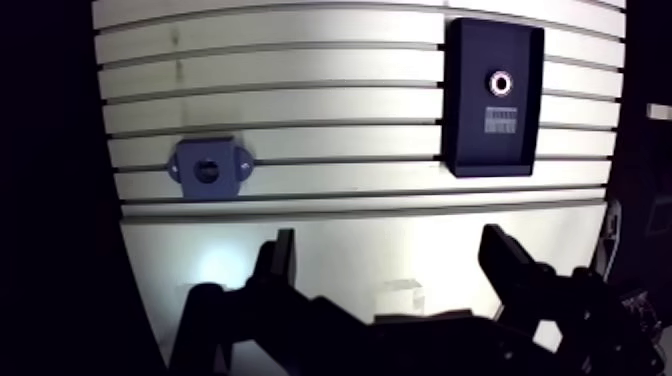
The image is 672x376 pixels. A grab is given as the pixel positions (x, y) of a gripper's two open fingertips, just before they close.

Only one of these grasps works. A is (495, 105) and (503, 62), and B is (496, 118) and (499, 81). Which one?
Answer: A

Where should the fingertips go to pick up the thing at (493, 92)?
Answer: [[494, 105], [503, 63]]

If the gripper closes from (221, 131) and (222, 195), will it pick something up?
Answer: Yes

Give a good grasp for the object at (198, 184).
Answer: [[225, 130], [243, 193]]

